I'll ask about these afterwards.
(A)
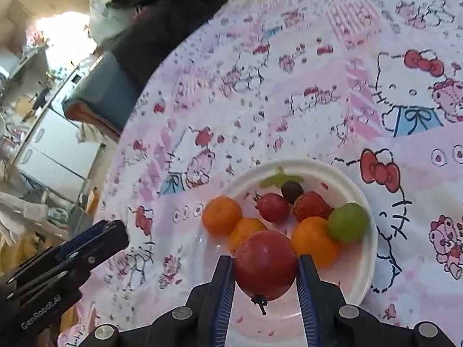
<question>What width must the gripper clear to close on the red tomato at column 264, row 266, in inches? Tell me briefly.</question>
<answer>It's about 1.1 inches across.</answer>
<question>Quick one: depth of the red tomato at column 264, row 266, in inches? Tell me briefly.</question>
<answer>The camera is 4.2 inches from the red tomato at column 264, row 266.</answer>
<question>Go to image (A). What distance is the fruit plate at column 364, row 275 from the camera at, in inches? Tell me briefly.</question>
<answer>It's roughly 7.5 inches from the lens.</answer>
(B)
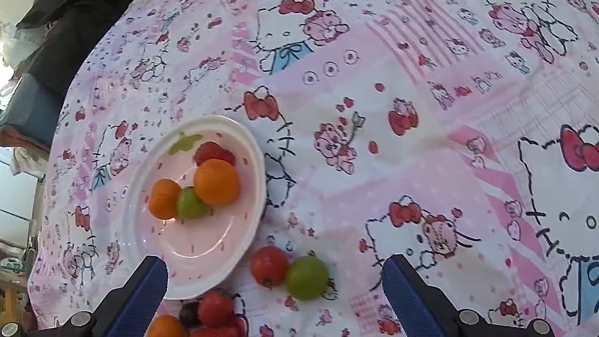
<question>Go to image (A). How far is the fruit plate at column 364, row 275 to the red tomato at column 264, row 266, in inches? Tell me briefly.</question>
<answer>Just about 4.6 inches.</answer>
